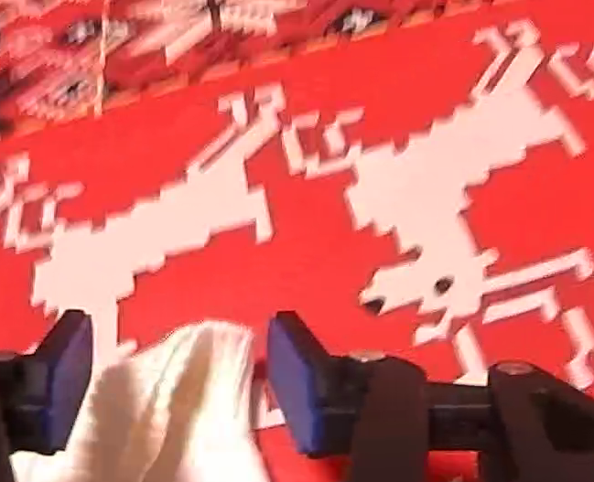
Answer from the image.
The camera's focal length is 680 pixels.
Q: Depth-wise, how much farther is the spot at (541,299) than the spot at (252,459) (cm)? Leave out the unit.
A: 2.6
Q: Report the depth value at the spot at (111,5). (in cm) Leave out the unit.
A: 37.5
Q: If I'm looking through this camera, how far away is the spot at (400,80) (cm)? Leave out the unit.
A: 27.3
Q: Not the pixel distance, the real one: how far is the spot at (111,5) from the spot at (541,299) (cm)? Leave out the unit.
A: 30.1
